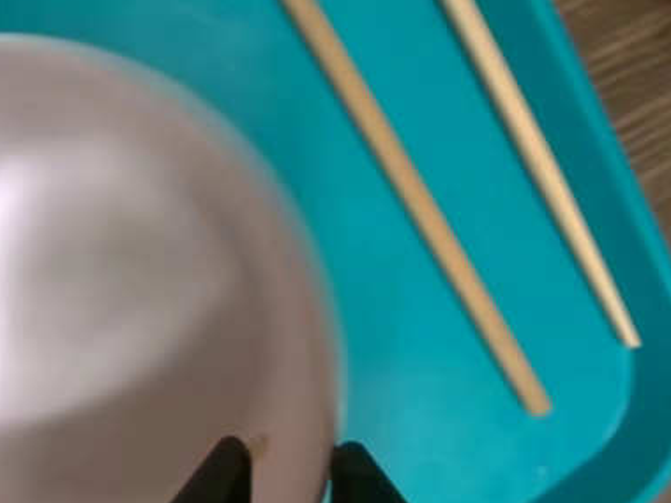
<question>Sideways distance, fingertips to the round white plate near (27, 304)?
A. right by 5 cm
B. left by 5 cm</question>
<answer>B</answer>
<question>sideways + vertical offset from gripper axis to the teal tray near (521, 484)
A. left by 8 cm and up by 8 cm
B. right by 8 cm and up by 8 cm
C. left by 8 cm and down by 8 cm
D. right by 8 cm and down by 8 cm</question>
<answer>D</answer>
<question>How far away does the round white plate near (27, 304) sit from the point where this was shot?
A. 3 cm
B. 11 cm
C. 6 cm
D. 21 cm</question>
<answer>B</answer>
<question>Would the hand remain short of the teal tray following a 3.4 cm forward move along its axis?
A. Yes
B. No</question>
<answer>A</answer>
